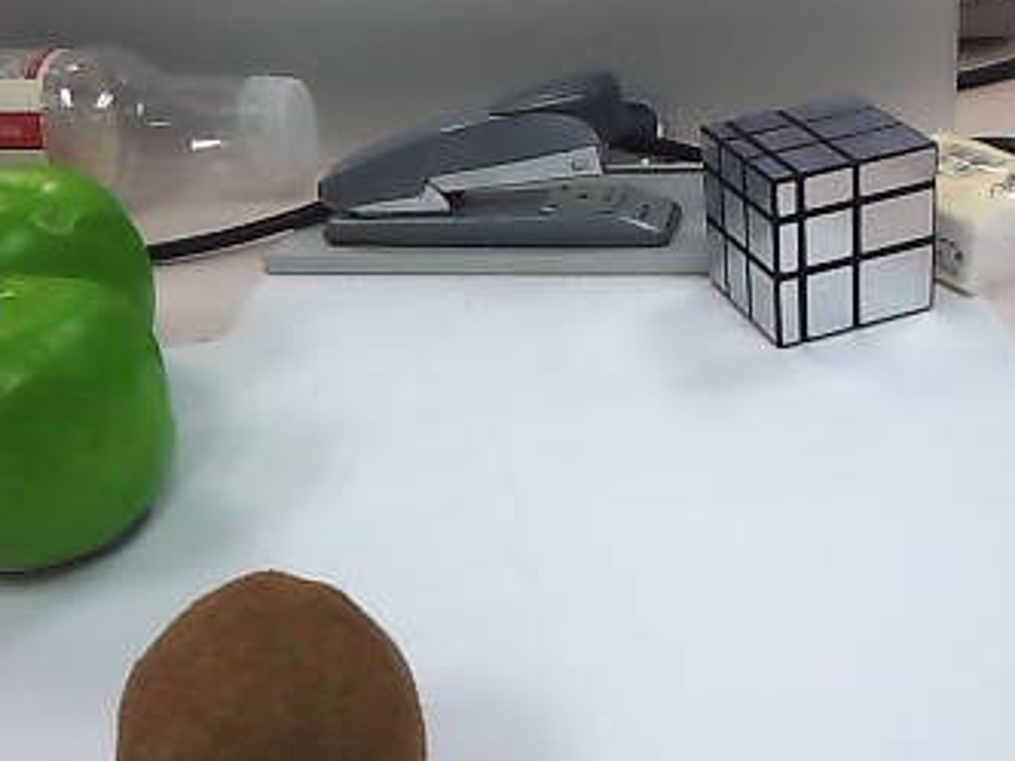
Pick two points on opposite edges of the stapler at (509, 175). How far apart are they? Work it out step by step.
Actual size ≈ 5.4 cm
Opposite edges: (509, 96), (509, 246)
Apparent size = 246 - 96 = 150 px
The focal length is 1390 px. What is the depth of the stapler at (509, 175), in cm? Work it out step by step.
Distance from the camera = focal length * actual size / apparent size = 1390 * 5.4 / 150 = 50.0 cm
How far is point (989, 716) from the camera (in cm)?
30.4
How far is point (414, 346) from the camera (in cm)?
47.0
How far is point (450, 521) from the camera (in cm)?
38.2
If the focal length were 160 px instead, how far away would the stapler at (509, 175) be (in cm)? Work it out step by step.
Distance from the camera = focal length * actual size / apparent size = 160 * 5.4 / 150 = 5.8 cm
